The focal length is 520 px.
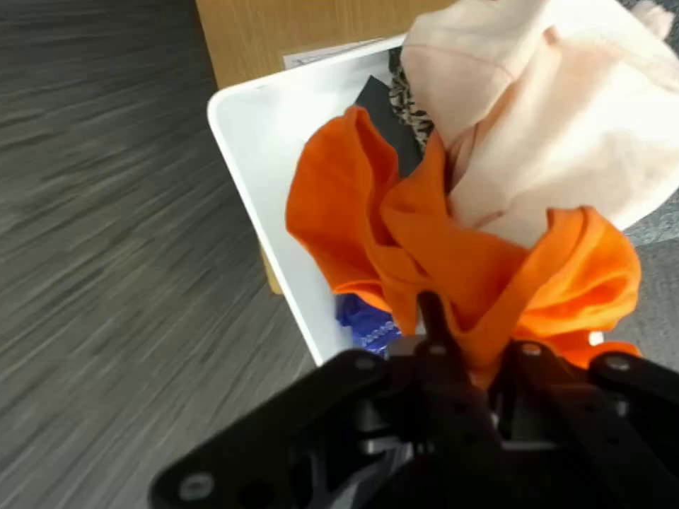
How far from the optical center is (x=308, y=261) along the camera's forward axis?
23.47 inches

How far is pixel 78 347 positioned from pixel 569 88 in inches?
21.10

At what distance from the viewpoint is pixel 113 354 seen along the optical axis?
0.585m

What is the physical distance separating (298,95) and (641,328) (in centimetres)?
121.7

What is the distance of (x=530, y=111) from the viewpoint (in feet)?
0.550

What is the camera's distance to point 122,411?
1.914ft

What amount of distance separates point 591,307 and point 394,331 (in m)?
0.435

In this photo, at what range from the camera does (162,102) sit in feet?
2.402

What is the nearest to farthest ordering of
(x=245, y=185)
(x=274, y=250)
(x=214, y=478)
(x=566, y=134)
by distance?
1. (x=214, y=478)
2. (x=566, y=134)
3. (x=245, y=185)
4. (x=274, y=250)

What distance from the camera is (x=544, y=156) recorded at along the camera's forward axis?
16.7 centimetres

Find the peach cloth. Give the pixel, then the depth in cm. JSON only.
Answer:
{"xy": [564, 119], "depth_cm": 16.6}

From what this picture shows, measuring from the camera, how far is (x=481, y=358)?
134 mm

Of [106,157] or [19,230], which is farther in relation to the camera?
[106,157]

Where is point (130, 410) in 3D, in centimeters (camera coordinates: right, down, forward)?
(-23.4, 17.5, 59.3)

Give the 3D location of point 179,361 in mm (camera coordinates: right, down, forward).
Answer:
(-204, 137, 672)

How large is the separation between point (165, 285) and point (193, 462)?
618 millimetres

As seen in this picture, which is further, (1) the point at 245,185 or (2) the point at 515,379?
(1) the point at 245,185

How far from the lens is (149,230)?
0.667 metres
